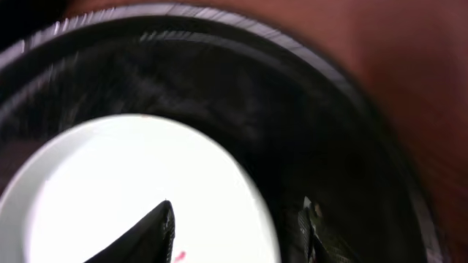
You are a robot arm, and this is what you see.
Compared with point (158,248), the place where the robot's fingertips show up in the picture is higher.
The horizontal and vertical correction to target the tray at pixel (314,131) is 5.7 centimeters right and 0.2 centimeters up.
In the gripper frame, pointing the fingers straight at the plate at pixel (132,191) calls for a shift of 6.8 centimeters left and 3.4 centimeters down.
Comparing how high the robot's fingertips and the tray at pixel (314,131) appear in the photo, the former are lower.
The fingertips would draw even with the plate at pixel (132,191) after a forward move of 5.8 centimeters.
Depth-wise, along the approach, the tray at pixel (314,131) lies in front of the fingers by 7.9 centimeters.
